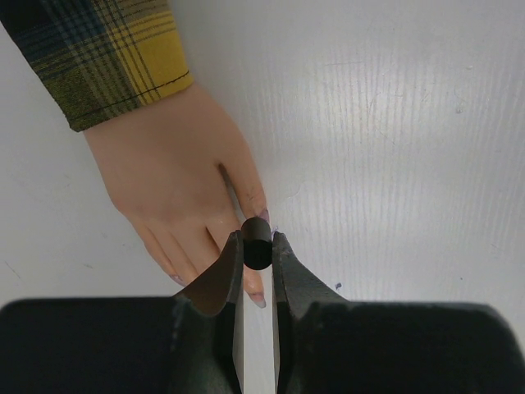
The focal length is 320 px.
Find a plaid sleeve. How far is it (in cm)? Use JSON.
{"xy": [114, 57], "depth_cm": 14.1}
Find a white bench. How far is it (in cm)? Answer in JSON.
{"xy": [394, 148], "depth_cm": 19.4}
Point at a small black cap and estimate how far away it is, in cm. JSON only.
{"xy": [257, 255], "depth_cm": 14.1}
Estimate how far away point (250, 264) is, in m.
0.142
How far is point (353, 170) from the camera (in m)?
0.200
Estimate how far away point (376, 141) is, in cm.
19.3
